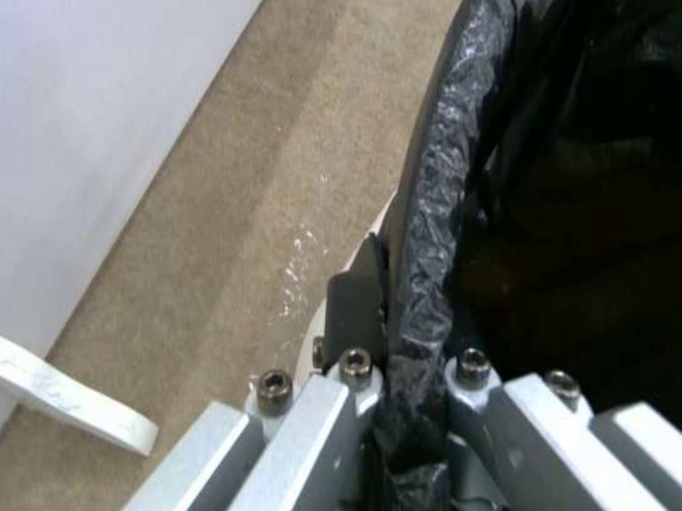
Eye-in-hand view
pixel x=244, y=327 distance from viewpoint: 51cm
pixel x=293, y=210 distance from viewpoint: 59cm
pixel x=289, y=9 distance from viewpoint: 77cm
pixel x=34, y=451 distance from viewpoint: 42cm
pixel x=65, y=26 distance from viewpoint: 36cm
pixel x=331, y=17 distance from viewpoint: 78cm
